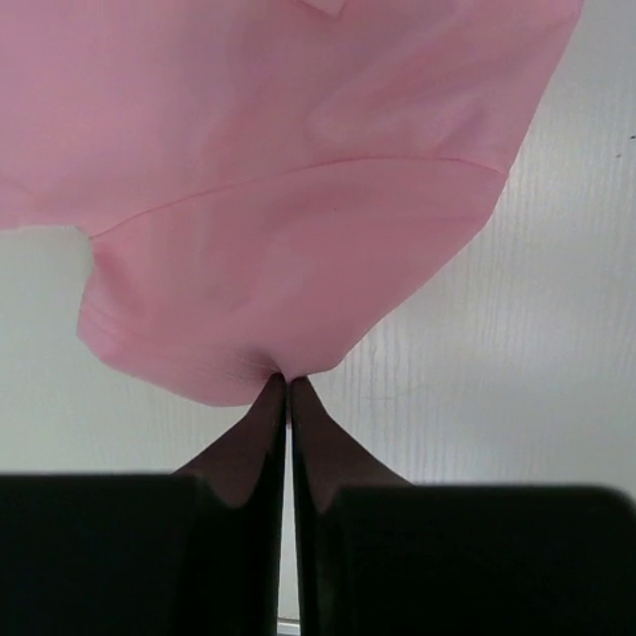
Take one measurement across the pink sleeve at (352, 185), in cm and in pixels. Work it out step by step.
True size: about 12.9 cm
Opposite edges: (176, 111), (472, 236)
Size in the image = sqrt((472 - 176)^2 + (236 - 111)^2) = 321 px
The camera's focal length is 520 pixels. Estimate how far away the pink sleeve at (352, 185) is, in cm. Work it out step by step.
Depth = focal length * true size / size in the image = 520 * 12.9 / 321 = 20.9 cm
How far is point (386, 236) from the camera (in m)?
0.21
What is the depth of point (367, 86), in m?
0.19
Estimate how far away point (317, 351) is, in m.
0.23
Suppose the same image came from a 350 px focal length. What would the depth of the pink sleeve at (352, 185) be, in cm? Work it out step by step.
Depth = focal length * true size / size in the image = 350 * 12.9 / 321 = 14.1 cm
